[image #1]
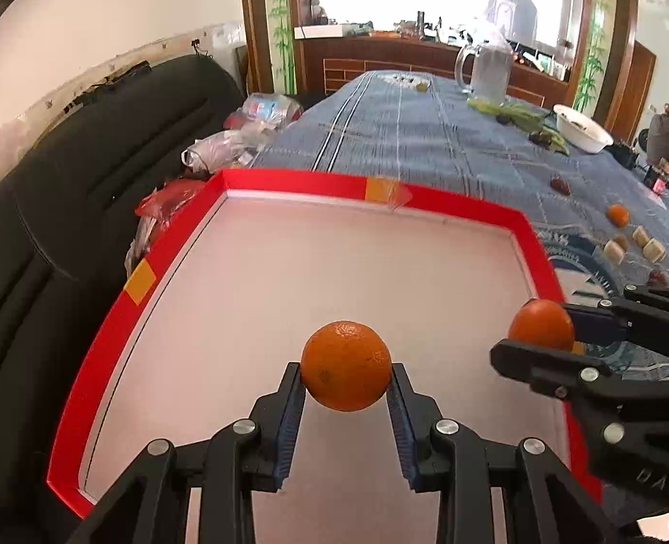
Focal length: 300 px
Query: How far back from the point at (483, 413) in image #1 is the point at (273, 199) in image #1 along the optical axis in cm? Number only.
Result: 12
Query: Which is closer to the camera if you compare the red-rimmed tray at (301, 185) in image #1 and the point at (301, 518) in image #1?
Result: point at (301, 518) in image #1
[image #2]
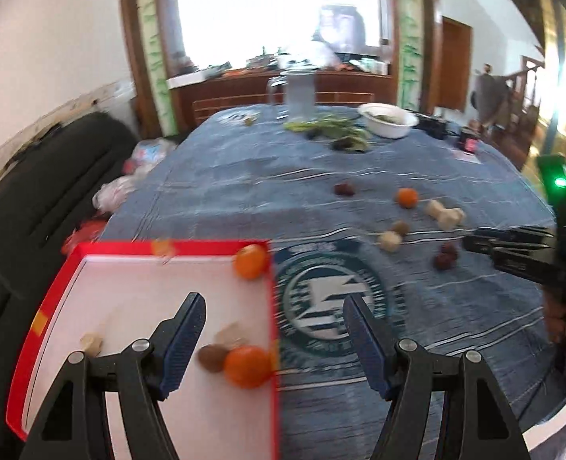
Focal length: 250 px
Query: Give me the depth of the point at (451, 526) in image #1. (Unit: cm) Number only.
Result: 4
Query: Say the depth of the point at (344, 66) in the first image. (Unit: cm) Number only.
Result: 106
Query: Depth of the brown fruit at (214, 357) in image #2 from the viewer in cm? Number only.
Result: 16
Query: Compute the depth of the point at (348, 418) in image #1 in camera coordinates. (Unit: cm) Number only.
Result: 12
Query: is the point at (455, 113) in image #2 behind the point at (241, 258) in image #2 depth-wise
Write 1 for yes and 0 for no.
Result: 1
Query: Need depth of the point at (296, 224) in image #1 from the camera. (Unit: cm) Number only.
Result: 22
